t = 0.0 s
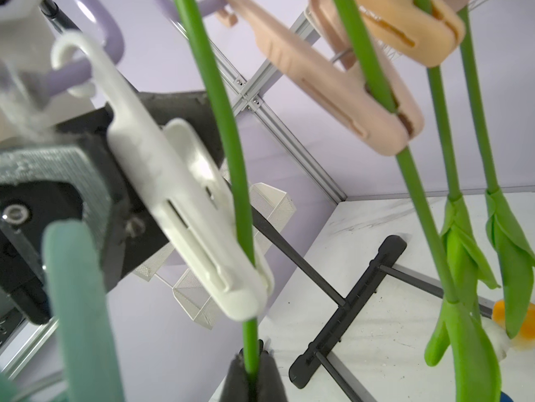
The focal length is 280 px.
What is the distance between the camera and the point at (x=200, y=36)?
about 6.2 cm
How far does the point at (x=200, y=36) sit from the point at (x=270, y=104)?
about 72.1 cm
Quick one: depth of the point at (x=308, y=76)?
about 9.4 cm
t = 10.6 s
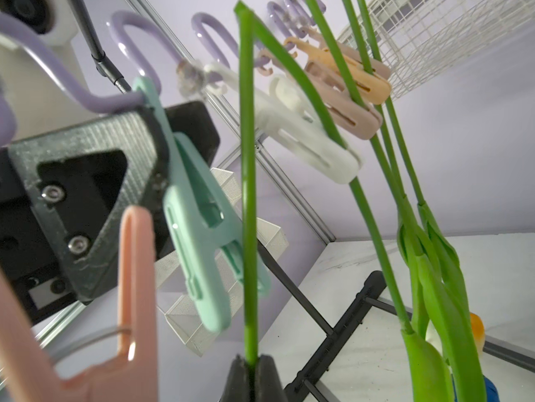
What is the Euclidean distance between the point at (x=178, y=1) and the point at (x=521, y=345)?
about 85.5 cm
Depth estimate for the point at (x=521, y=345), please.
about 34.5 cm
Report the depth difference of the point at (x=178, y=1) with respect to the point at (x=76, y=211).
about 56.3 cm
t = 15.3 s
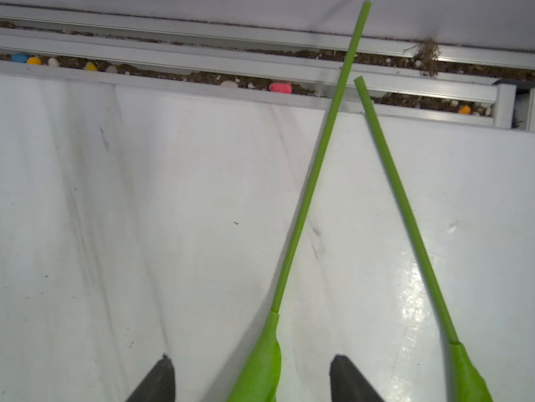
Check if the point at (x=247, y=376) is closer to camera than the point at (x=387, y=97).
yes
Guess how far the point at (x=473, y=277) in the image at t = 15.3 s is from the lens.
about 15.5 cm
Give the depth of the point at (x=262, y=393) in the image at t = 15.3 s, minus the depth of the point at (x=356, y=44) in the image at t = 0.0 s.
5.0 cm
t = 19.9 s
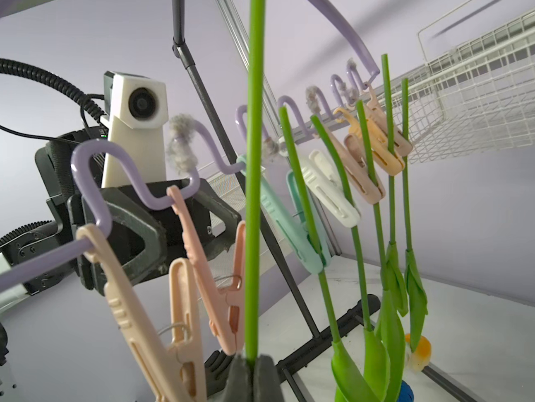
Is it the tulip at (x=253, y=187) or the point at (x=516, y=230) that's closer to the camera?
the tulip at (x=253, y=187)
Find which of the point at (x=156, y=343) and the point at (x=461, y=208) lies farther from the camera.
the point at (x=461, y=208)
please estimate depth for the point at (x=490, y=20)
about 37.3 cm
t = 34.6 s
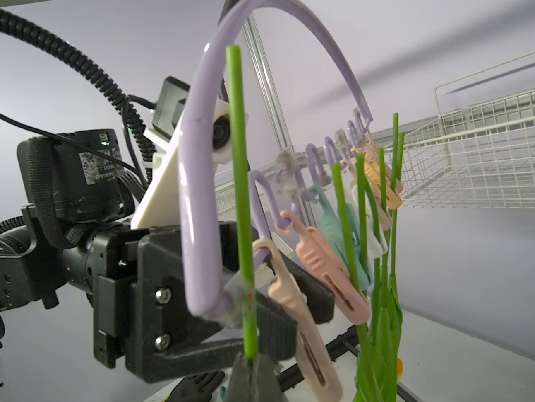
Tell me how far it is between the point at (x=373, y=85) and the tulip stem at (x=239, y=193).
about 57.8 cm
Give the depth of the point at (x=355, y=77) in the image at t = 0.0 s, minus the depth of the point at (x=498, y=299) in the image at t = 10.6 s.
-30.8 cm
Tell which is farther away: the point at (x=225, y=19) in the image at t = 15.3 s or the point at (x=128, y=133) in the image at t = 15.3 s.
the point at (x=225, y=19) in the image at t = 15.3 s
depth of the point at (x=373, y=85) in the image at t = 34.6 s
about 58.0 cm
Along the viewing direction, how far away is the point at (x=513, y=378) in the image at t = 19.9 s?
about 39.1 cm
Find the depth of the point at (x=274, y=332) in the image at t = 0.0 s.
about 64.4 cm
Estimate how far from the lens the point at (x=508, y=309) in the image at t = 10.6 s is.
about 38.6 cm
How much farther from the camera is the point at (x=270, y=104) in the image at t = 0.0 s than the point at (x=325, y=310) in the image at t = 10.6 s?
11.4 cm
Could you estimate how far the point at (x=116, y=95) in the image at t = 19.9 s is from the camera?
about 19.1 cm
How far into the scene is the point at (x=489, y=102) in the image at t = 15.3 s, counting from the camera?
about 18.2 cm
